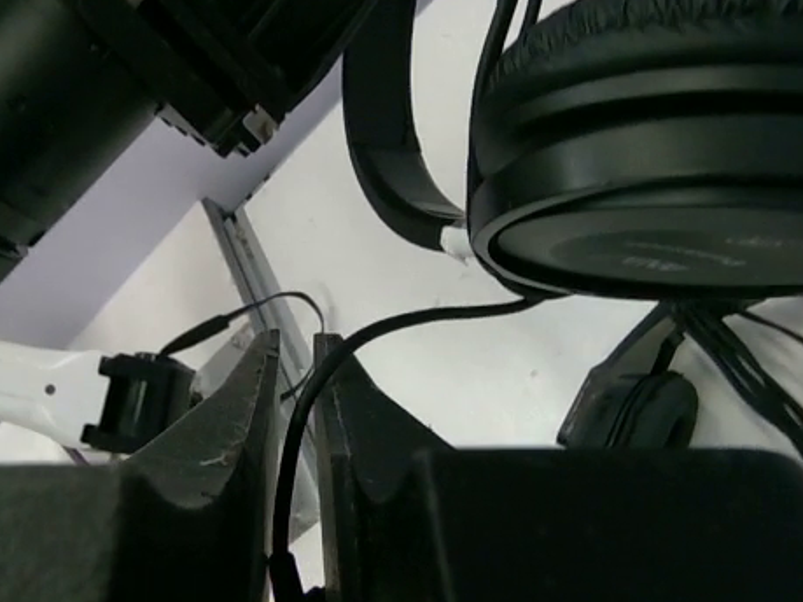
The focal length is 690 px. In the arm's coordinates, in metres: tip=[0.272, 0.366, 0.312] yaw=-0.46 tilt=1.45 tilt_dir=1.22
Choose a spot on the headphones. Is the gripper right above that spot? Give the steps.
Headphones: pixel (732, 123)
Spot straight below the gripper: (713, 522)
Gap right in the image ~ 0.091 m
Gap up in the image ~ -0.004 m
Image right, in the arm's axes = (cos(yaw), sin(yaw)) = (cos(-0.46), sin(-0.46)) = (0.896, -0.444)
Image up, in the arm's axes = (-sin(yaw), cos(yaw)) = (0.444, 0.896)
Move = gap right * image right + gap up * image up = 0.091 * (0.896, -0.444) + (-0.004) * (0.444, 0.896) = (0.080, -0.044) m
Target = tip + move = (0.272, 0.366) + (0.080, -0.044) = (0.352, 0.322) m
Length of the move = sqrt(0.080**2 + (-0.044)**2) = 0.091 m
Lined up (within 0.02 m)? 0.091 >= 0.02, so no
